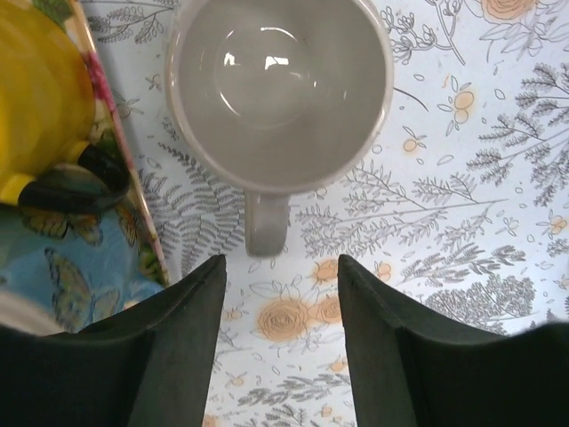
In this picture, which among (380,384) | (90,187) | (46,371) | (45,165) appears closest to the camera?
(46,371)

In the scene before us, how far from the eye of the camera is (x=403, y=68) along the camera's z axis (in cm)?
20.6

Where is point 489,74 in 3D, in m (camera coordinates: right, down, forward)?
(0.127, -0.089, 0.215)

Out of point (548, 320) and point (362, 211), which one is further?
point (548, 320)

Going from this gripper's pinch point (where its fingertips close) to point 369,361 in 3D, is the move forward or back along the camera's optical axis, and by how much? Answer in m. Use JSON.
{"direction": "back", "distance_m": 0.056}

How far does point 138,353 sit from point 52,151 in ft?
0.415

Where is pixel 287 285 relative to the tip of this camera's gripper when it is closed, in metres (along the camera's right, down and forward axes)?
(0.003, 0.032, 0.115)

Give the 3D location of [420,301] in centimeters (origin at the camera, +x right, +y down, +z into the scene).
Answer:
(11.4, 7.0, 29.1)

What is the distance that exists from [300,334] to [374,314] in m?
0.214

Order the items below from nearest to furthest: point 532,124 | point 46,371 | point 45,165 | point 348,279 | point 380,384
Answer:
point 46,371
point 380,384
point 348,279
point 45,165
point 532,124

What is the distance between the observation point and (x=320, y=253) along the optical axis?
0.256m

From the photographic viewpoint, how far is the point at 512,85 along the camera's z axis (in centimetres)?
22.0

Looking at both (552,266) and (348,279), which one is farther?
(552,266)

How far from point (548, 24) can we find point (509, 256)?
0.168 meters

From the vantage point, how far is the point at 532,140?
0.782ft

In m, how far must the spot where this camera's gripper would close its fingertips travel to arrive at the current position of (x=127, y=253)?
0.093

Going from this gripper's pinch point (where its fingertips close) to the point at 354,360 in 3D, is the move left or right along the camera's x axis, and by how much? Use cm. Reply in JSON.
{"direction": "right", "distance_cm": 2.4}

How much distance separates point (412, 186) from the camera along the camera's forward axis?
0.242 metres

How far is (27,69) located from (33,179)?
0.041m

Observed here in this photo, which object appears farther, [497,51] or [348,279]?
[497,51]

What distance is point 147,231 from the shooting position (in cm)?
22.0

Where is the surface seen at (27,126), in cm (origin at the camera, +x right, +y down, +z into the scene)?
(-9.5, -3.3, 12.7)

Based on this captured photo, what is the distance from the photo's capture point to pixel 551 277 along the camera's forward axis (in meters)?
0.299

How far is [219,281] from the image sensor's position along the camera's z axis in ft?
0.443

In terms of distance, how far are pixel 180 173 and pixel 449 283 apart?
22.8 cm

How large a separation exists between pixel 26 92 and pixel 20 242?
5.6 centimetres

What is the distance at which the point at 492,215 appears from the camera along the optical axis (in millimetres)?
262
